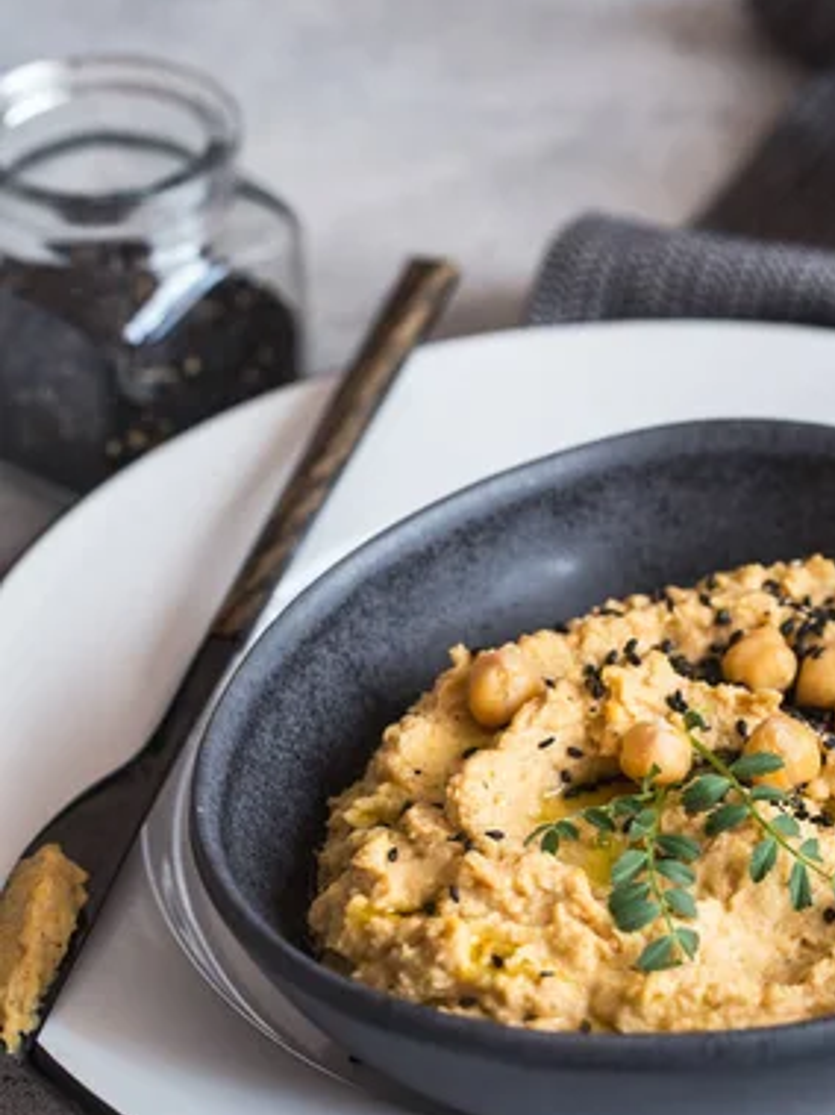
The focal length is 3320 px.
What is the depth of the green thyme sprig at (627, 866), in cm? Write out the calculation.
Endpoints: (568, 802), (694, 955)
Physical span ≈ 2.9 cm
Span in the image = √((694 − 568)² + (955 − 802)²) = 198 px
Distance = focal length × physical span ÷ span in the image = 3320 × 2.9 ÷ 198 = 48.6 cm
